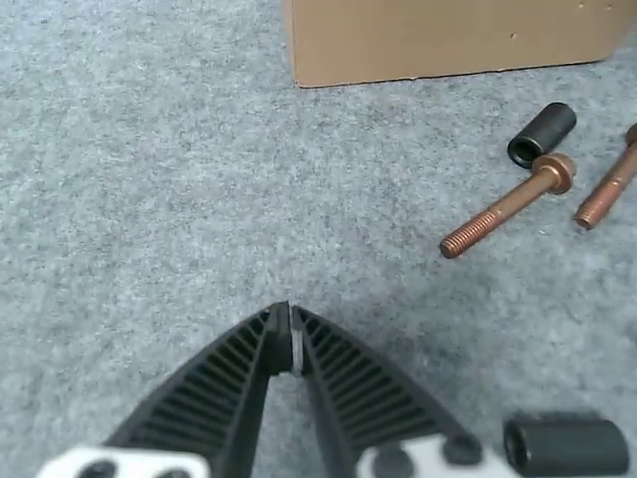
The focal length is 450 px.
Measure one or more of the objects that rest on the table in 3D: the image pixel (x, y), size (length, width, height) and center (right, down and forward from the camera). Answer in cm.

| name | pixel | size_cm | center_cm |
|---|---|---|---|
| copper bolt | [554, 173] | [7.3, 1.8, 1.7] | [8.3, -1.5, 20.4] |
| black cylindrical sleeve | [547, 128] | [3.4, 1.7, 1.7] | [11.1, -5.0, 22.5] |

